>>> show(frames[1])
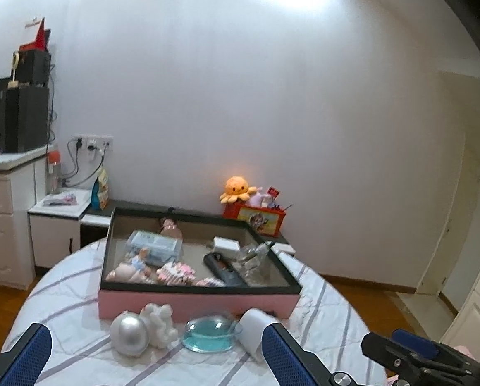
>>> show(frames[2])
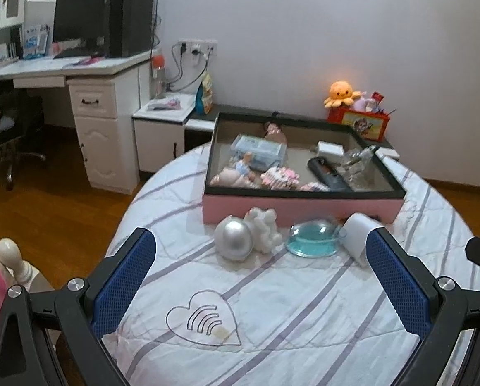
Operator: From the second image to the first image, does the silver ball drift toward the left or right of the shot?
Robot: Left
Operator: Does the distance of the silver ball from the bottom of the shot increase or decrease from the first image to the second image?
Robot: Increase
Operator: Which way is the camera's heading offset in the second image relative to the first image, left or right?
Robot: Left
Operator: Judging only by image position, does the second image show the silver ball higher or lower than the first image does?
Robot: Higher
